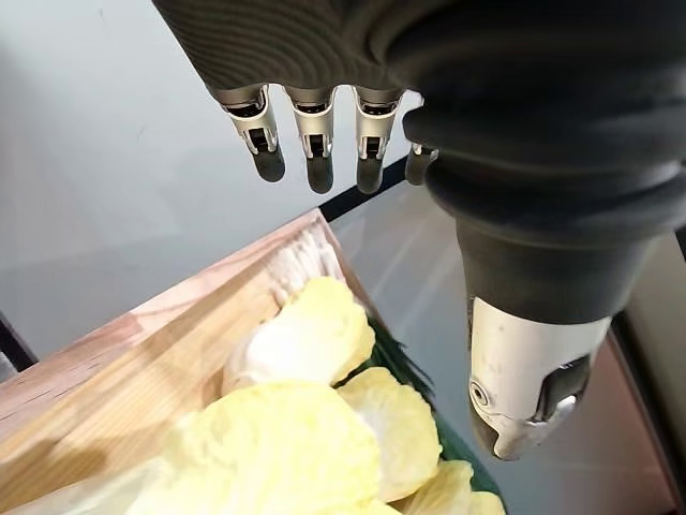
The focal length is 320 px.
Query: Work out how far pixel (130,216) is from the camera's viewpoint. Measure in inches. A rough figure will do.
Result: Pixel (130,216) sits about 21in away.
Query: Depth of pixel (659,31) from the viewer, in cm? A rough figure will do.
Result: The depth is 4cm.
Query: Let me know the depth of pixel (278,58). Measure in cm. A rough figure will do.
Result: Estimated at 8cm.
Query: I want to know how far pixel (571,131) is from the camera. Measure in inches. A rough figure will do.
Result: 2in or so.
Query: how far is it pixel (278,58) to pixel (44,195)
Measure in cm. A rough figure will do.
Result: Somewhere around 62cm.
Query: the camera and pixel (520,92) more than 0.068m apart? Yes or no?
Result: no
